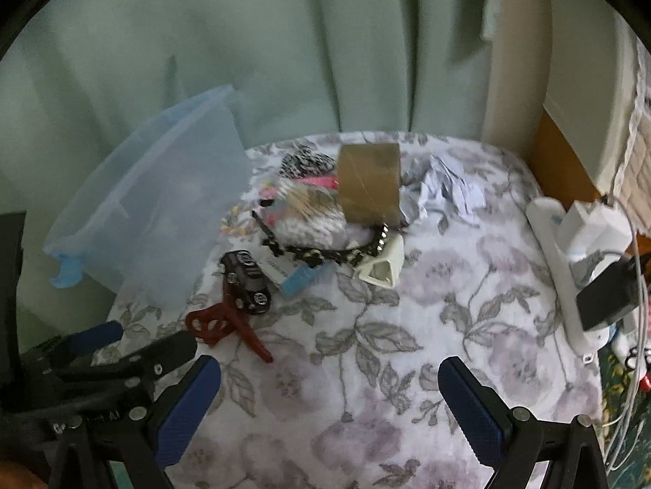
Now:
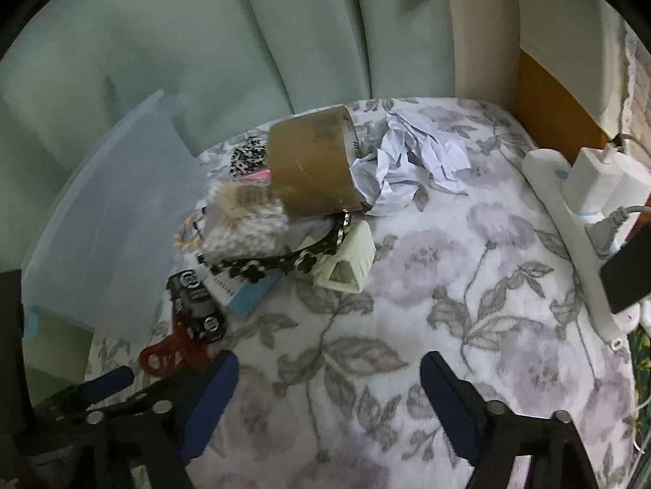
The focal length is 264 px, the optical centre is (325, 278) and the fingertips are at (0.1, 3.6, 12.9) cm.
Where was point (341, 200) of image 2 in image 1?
[384, 215]
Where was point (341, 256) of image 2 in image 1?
[383, 258]
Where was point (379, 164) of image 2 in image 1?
[422, 194]
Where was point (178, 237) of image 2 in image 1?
[225, 221]
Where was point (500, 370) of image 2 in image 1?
[491, 362]
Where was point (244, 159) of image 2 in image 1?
[299, 165]
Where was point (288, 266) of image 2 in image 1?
[341, 259]
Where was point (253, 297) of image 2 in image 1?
[303, 280]
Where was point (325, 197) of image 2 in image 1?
[372, 211]
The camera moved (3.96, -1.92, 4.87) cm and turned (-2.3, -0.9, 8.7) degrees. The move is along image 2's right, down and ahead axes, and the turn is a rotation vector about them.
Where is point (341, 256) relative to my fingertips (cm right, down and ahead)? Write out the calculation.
Match in image 1: (383, 258)
Lens distortion: small
Without the rotation = (383, 258) rotated by (2.3, 0.9, -8.7) degrees = (383, 238)
Disparity in x = 383 - 341 = 42 px
Pixels from centre = 383 - 325 = 58 px
Depth = (focal length * move right - pixels from centre * move ahead) / disparity = (264 * 3.96 - 58 * 4.87) / 42 = (1045.44 - 282.46) / 42 = 762.98 / 42 = 18.2 cm
Right of the camera = (x - centre x) * depth / focal length = (341 - 325) * 18.2 / 264 = 1.1 cm
Down from the camera = (y - centre y) * depth / focal length = (256 - 278) * 18.2 / 264 = -1.5 cm
From the fingertips = (right, down, depth) - fingertips = (1.1, -1.5, 18.2) - (0.1, 3.6, 12.9) = (1.0, -5.1, 5.3) cm
Is that point where the fingertips would close? no
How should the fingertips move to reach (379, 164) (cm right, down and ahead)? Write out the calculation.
Match in image 1: (422, 194)
Lens distortion: too large to triangulate
Estimated depth: about 15.7 cm
Right of the camera: about 3.5 cm
Down from the camera: about -7.4 cm
From the fingertips = (right, down, depth) - fingertips = (3.5, -7.4, 15.7) - (0.1, 3.6, 12.9) = (3.4, -11.0, 2.8) cm
Is that point where the fingertips would close? no
